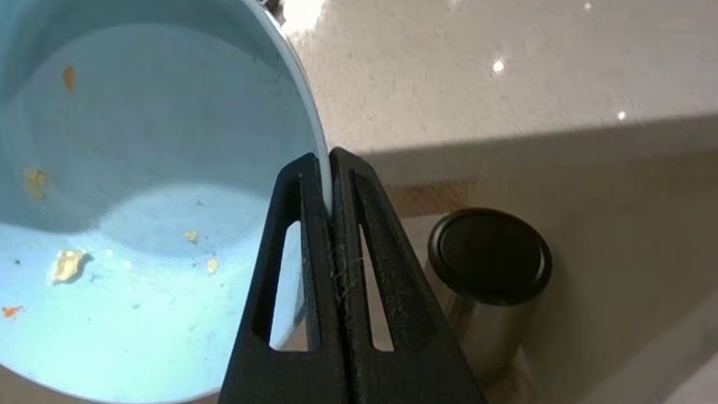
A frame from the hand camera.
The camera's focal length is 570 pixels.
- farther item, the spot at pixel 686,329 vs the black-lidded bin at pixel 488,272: The black-lidded bin at pixel 488,272
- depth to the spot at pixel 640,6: 52.4 centimetres
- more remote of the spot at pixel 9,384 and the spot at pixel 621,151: The spot at pixel 9,384
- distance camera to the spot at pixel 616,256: 87.0 centimetres
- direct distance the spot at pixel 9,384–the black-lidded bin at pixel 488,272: 97.4 centimetres
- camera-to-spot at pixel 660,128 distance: 43.0 centimetres
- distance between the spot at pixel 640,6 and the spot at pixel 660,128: 15.3 centimetres
